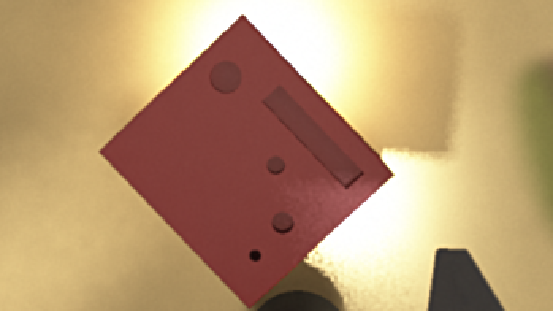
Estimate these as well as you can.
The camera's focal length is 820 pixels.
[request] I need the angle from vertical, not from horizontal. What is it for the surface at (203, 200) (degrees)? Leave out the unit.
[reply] 90
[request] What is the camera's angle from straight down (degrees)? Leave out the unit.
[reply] 9
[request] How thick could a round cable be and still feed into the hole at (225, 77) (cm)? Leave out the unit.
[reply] 1
